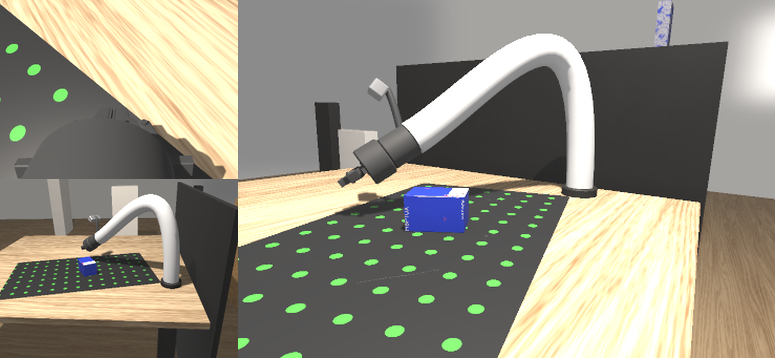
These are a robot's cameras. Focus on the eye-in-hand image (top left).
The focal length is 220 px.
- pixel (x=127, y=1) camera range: 12.7 in.
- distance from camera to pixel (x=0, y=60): 12.0 in.
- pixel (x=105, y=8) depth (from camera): 12.7 in.
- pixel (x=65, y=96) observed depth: 10.3 in.
